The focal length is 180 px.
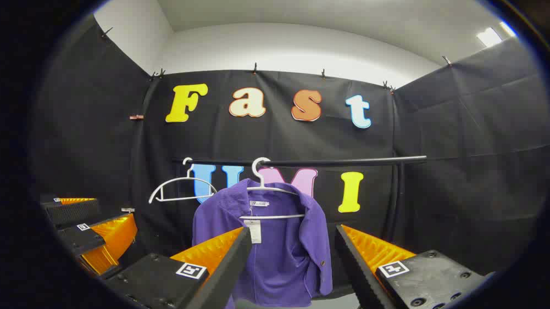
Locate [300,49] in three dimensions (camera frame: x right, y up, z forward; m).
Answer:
(0.243, 1.246, 1.513)

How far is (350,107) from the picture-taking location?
112.7cm

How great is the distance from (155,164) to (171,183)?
177 millimetres

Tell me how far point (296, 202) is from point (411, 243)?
1.08 m

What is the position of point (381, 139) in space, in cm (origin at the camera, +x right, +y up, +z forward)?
(78.2, 12.0, 112.8)

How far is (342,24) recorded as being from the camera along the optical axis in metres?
1.52

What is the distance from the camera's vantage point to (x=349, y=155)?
3.577 ft

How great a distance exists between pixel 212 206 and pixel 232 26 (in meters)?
2.16

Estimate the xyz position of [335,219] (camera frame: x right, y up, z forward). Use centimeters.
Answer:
(38.9, -48.8, 103.1)

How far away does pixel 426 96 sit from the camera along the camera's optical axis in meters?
0.85

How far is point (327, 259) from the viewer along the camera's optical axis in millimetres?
502

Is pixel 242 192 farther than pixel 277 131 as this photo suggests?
No

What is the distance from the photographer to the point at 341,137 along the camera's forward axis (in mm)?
1100

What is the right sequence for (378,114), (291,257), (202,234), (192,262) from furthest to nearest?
(378,114) → (291,257) → (202,234) → (192,262)

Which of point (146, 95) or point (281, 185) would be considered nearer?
point (281, 185)

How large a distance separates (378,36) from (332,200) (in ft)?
8.07

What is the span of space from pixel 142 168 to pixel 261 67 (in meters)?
1.19

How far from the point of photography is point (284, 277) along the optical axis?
0.51 meters

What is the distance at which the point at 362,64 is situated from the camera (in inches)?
58.82

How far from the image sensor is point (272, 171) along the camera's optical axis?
3.369 feet

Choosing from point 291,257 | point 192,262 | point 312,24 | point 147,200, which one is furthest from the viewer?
point 312,24

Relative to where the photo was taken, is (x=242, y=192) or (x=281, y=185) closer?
(x=242, y=192)

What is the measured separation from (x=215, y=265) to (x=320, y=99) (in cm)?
120.1
